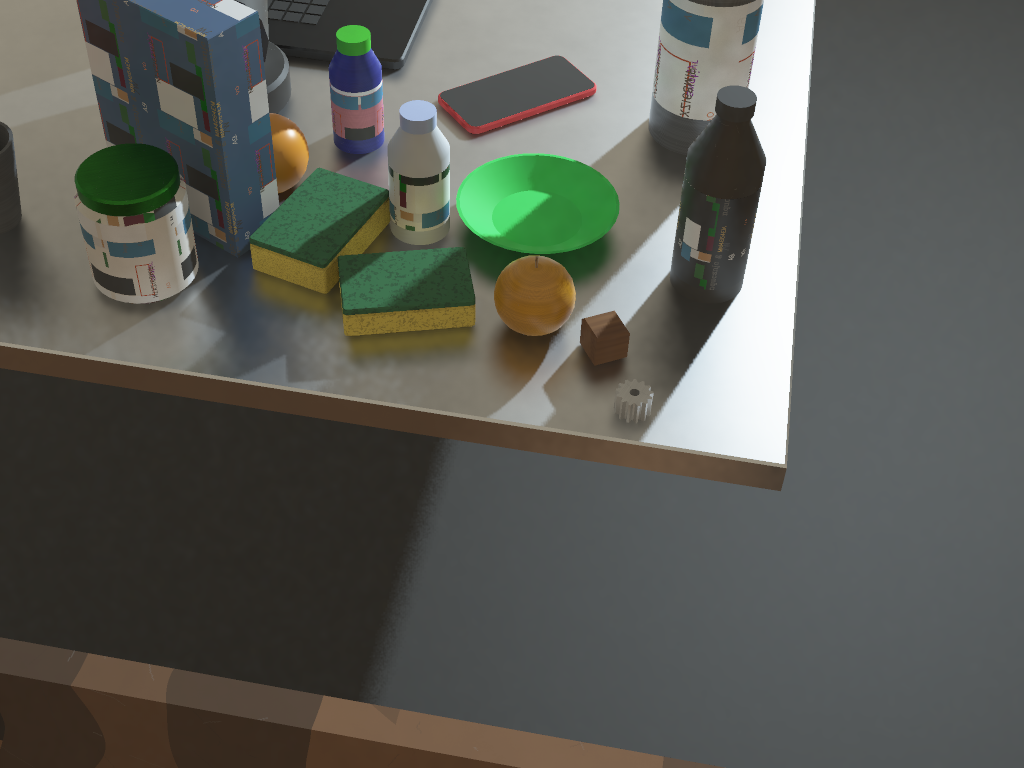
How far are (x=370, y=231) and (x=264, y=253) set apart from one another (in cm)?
9.4

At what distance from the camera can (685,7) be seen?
3.973 feet

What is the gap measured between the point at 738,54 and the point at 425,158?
0.305m

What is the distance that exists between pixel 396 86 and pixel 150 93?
12.29 inches

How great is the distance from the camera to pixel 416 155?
3.750 feet

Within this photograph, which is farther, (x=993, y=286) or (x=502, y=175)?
(x=993, y=286)

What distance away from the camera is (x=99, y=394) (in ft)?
7.453

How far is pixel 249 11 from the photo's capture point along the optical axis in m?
1.065

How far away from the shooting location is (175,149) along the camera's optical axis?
1148mm

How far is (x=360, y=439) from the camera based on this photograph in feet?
7.282

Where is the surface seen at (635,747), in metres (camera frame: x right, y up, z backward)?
(0.162, -0.478, -1.846)

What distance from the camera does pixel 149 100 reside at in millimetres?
1131

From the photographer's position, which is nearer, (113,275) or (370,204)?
(113,275)

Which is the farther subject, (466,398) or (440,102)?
(440,102)

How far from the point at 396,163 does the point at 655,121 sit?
28.7 centimetres

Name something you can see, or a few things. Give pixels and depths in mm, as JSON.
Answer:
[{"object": "sponge", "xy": [319, 229], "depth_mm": 1160}]

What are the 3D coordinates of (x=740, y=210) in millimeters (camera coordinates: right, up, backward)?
(178, 135, -1096)

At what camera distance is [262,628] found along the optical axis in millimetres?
1961
